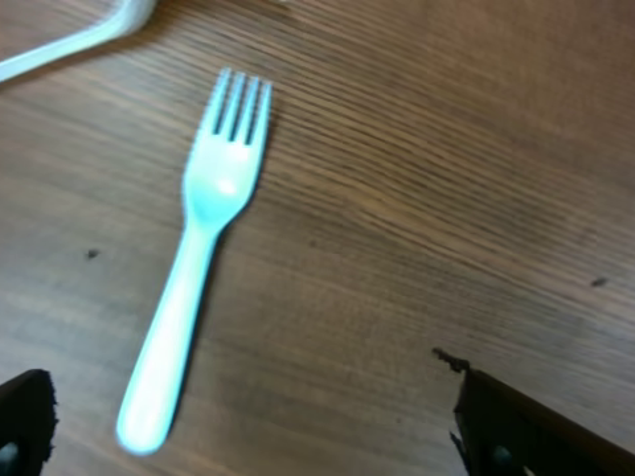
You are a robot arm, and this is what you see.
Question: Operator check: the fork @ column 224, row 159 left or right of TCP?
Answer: The answer is left.

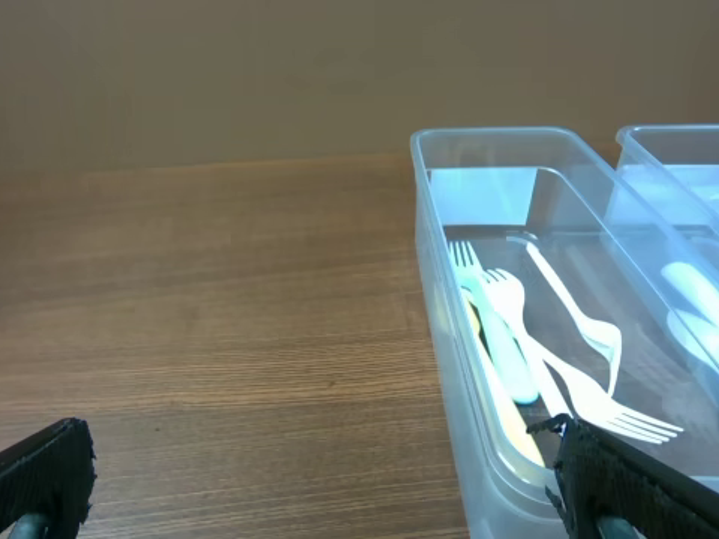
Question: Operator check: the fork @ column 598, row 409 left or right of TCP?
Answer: The answer is right.

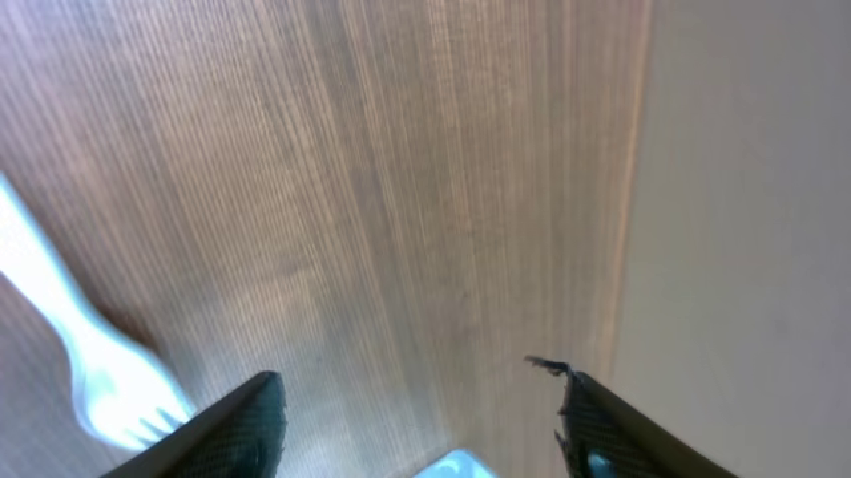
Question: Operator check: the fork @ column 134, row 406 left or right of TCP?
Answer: The answer is left.

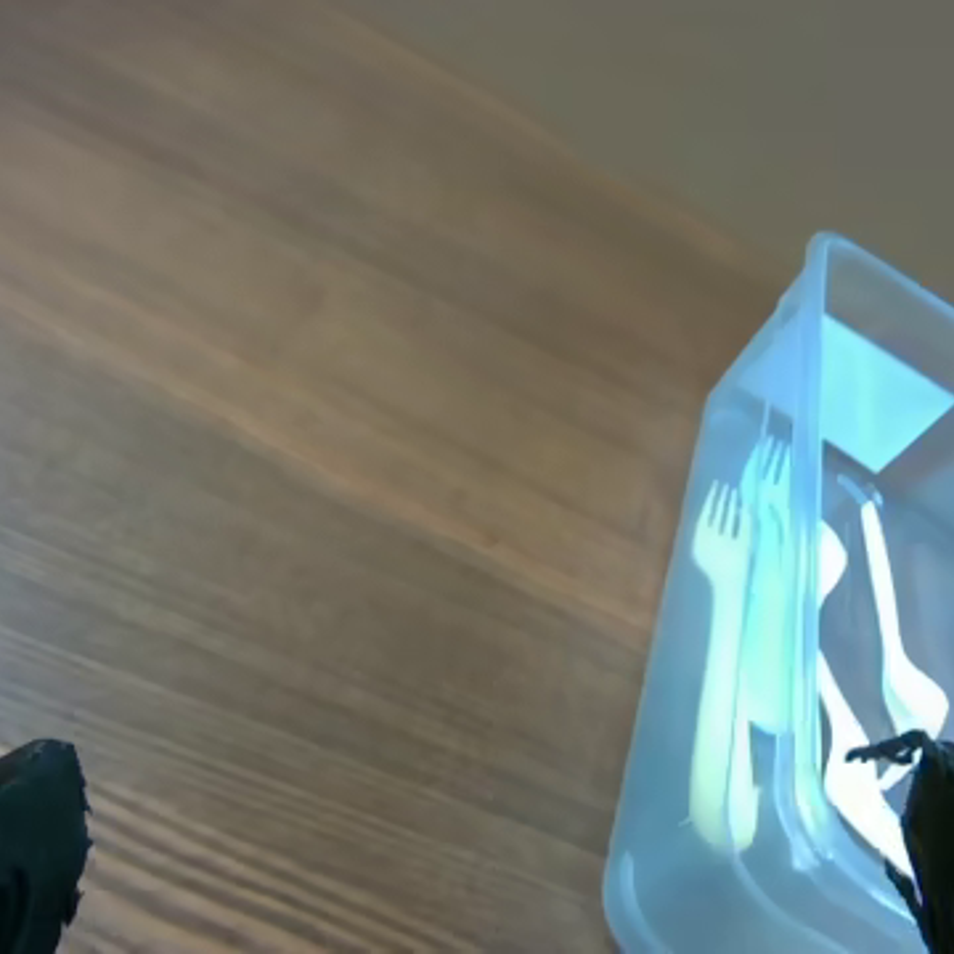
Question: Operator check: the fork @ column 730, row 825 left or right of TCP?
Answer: The answer is right.

